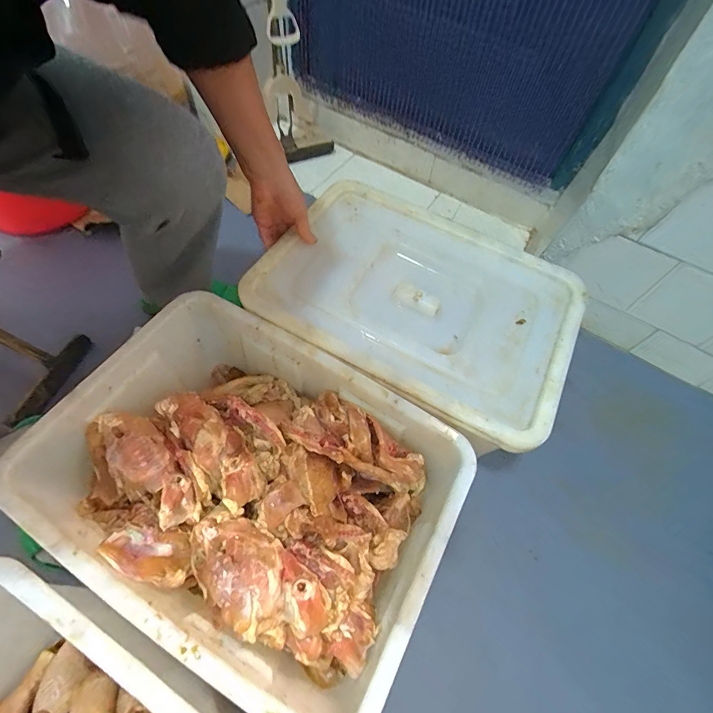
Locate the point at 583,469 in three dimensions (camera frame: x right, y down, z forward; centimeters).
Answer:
(42.8, 21.3, 70.2)

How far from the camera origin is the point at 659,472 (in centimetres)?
68.3

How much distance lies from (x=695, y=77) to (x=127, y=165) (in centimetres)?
67.7

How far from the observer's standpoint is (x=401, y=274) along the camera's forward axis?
630 millimetres

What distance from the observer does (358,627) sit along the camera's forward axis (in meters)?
0.398

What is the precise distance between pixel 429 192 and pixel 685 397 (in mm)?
787

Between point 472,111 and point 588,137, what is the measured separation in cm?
28.4

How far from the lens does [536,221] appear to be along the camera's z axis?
1.001 m

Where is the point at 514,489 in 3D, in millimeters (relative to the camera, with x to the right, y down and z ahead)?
(294, 247, 694)

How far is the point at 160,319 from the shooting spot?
1.723 feet

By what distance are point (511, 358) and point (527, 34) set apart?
72.0 centimetres

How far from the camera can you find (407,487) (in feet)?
1.677

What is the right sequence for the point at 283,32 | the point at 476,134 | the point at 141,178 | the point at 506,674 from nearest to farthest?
the point at 141,178, the point at 506,674, the point at 283,32, the point at 476,134

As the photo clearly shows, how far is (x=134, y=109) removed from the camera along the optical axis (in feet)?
1.257

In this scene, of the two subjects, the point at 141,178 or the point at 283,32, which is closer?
the point at 141,178

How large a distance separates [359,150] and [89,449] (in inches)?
40.97

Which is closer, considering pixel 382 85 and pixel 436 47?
pixel 436 47

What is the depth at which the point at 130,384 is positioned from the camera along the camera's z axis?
51.5 centimetres

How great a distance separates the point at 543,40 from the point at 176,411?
3.280 ft

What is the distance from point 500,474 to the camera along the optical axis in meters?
0.708

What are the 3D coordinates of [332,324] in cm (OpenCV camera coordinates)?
(-3.5, -4.7, 55.1)

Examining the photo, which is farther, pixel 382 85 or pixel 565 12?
pixel 382 85

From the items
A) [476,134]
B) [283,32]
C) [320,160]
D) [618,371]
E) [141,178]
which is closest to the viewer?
[141,178]
